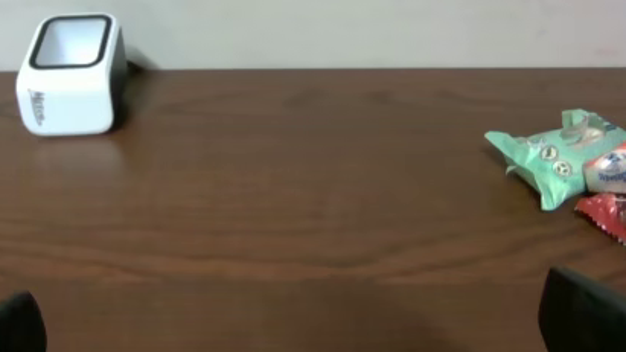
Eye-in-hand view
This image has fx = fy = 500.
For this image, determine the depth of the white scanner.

42.5 cm

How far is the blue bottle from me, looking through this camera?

I can't see the blue bottle here.

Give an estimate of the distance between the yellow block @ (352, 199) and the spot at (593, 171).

I don't see any yellow block in this image.

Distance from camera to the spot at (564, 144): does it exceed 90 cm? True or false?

false

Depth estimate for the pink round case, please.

I can't answer that: there isn't a pink round case in the photo.

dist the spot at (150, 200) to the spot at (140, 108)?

16.4 cm

